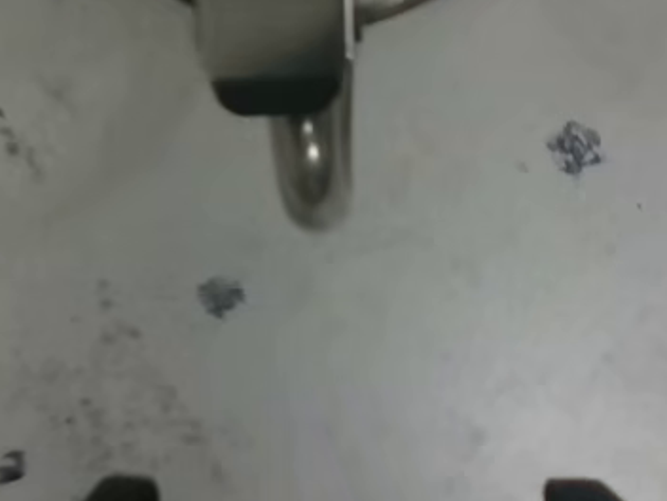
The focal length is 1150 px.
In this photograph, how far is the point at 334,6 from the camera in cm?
13.5

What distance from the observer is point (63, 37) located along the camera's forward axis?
0.231 m

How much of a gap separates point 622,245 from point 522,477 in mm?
55

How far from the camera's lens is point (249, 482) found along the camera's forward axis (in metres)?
0.253

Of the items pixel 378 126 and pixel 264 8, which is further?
pixel 378 126

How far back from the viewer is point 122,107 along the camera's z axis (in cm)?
23.4

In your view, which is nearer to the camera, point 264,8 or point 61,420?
point 264,8

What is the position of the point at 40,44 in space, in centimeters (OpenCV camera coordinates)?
(-5.9, -4.1, 23.2)

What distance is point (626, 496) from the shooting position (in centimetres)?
24.9

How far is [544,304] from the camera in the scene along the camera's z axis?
24.0cm

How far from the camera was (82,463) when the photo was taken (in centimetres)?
25.4

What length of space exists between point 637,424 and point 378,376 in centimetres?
5.6

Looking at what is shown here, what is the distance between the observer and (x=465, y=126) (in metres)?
0.231

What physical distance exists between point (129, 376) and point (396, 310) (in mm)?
60

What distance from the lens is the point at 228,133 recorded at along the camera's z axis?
23.4 cm

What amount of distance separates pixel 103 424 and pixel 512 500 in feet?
0.297

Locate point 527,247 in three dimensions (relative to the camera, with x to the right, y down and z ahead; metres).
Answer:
(0.040, -0.001, 0.237)

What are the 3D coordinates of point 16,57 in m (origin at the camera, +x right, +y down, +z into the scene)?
(-0.064, -0.039, 0.233)

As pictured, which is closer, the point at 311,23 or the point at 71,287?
the point at 311,23

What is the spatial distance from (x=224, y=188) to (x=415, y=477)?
2.96 inches

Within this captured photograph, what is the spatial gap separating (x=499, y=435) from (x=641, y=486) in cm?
3.2
